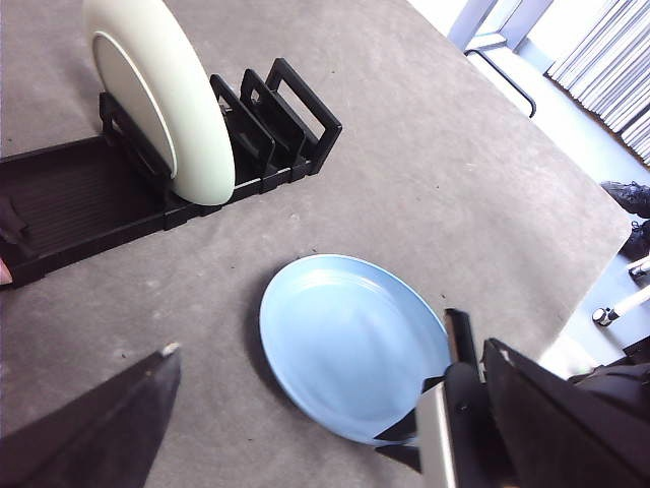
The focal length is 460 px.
For this image, determine the depth of the plate @ x=350, y=356.
Answer:
About 0.45 metres
How much is the distance from the point at x=201, y=328 to the black rack @ x=142, y=193?
Answer:
About 0.15 metres
How far away from the viewer does the point at x=347, y=418 sit?
Answer:
About 0.41 metres
I'd like to know the distance between the plate @ x=350, y=356 and the point at x=122, y=307.
Answer:
About 0.21 metres
